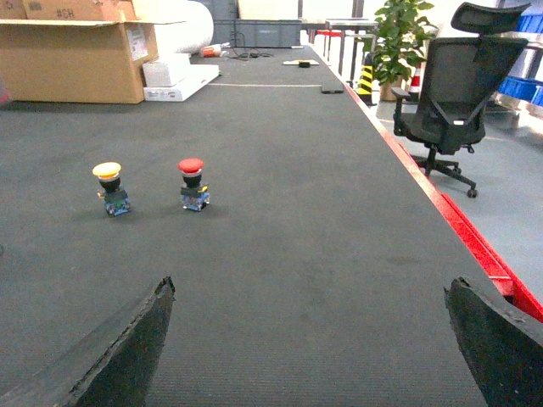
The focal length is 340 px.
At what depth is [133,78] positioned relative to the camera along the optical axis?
1.115 meters

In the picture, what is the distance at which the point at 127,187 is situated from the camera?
0.621m

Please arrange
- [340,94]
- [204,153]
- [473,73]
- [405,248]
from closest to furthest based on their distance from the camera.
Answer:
[405,248] < [204,153] < [340,94] < [473,73]

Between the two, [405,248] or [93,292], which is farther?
[405,248]

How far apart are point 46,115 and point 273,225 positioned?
0.928 metres

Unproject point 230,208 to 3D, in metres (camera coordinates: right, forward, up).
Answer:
(-0.076, 0.561, 0.005)

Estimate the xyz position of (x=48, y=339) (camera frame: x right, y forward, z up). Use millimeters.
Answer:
(-228, 341, -129)

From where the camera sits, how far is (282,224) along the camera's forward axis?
20.56 inches

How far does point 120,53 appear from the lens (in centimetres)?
107.2

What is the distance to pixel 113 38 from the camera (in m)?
1.050

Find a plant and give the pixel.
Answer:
(389, 34)

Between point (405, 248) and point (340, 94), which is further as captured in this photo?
point (340, 94)

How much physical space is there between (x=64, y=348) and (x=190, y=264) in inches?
6.19

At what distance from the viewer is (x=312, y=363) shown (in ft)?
1.060

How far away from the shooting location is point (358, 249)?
47.1cm

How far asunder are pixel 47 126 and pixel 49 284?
0.722 m

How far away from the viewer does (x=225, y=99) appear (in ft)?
4.016

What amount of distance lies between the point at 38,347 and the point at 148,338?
13.21 inches

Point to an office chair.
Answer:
[453,92]
